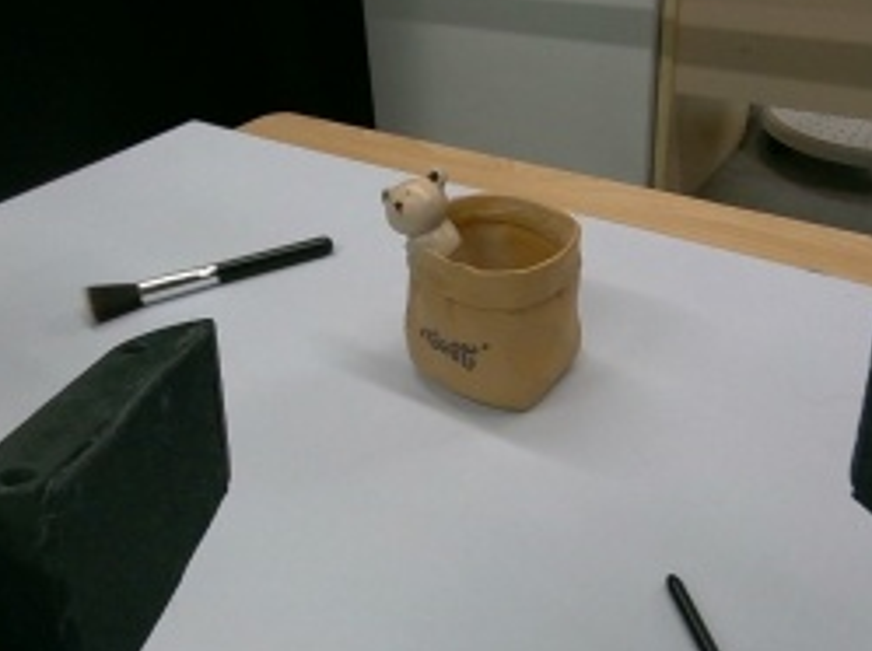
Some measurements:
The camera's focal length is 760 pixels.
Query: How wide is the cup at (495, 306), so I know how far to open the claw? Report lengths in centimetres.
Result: It measures about 7.7 centimetres.
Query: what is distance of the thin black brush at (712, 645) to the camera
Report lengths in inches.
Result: 9.8 inches or so.
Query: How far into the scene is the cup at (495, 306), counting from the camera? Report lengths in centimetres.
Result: I'd say 31.8 centimetres.
